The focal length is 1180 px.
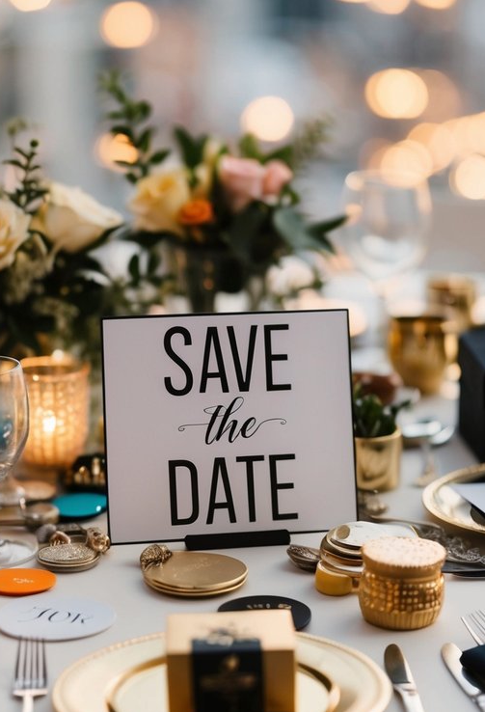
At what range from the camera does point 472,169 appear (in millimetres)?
3731

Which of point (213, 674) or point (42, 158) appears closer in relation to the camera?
point (213, 674)

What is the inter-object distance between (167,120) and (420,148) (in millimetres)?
817

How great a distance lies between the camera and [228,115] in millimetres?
3747

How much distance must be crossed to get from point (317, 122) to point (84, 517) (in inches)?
27.4

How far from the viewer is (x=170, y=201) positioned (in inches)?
58.4

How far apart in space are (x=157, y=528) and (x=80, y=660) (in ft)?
0.82

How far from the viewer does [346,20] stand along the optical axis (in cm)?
366

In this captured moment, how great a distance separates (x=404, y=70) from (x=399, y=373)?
229 cm

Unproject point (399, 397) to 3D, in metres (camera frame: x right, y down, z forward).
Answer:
(0.21, 0.06, 1.60)

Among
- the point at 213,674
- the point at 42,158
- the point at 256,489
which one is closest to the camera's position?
the point at 213,674

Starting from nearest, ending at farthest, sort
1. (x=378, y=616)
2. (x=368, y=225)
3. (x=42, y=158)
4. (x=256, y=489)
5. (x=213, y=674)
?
1. (x=213, y=674)
2. (x=378, y=616)
3. (x=256, y=489)
4. (x=368, y=225)
5. (x=42, y=158)

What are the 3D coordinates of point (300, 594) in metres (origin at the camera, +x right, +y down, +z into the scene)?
(0.05, 0.21, 1.06)

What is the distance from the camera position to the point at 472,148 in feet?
12.2

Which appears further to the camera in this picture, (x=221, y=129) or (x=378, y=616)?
(x=221, y=129)

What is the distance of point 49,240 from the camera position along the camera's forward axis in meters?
1.35

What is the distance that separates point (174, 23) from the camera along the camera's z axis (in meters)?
3.65

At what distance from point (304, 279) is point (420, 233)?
0.97ft

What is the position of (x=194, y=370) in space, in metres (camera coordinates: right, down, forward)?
(-0.05, 0.01, 1.16)

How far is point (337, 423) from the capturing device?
1.18m

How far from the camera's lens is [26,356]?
1.41m

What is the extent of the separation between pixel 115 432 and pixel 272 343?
0.18 metres

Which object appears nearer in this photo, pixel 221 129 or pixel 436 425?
pixel 436 425
